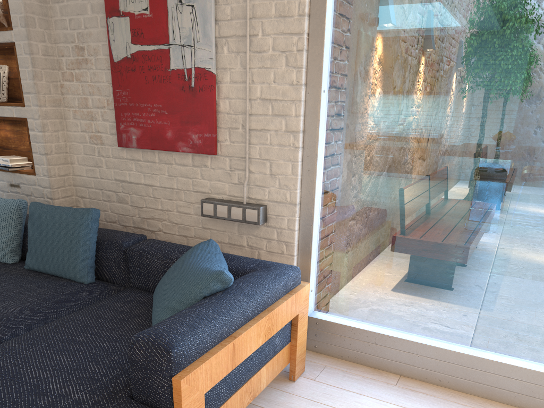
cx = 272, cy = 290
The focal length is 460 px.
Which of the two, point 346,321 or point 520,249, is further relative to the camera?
point 346,321

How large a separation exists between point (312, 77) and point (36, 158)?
1966mm

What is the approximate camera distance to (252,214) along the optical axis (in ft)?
8.42

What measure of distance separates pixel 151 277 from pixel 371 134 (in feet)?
4.52

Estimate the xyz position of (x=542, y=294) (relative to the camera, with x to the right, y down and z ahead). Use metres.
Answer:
(1.27, 0.02, 2.18)

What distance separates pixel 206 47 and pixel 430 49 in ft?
3.70

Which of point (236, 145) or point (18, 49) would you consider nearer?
point (236, 145)

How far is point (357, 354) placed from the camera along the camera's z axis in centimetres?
267

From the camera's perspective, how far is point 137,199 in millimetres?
3040

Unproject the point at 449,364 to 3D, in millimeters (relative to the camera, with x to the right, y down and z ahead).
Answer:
(934, 388, 2433)

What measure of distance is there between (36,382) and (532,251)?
2.17 meters

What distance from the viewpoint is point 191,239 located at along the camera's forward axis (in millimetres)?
2937

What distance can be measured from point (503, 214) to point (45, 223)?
2419 mm

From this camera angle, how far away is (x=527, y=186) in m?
2.06

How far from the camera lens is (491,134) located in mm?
2067

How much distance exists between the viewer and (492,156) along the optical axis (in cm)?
209

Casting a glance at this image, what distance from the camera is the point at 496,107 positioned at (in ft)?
6.64

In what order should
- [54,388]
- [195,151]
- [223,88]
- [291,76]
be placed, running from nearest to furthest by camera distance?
[54,388], [291,76], [223,88], [195,151]

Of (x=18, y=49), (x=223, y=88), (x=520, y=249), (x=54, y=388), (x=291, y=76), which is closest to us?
(x=54, y=388)

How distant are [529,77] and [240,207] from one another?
4.86ft

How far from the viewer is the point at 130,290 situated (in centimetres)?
259

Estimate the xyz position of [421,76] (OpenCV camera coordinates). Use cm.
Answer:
(68, -98, 213)

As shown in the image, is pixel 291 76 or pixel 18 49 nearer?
pixel 291 76
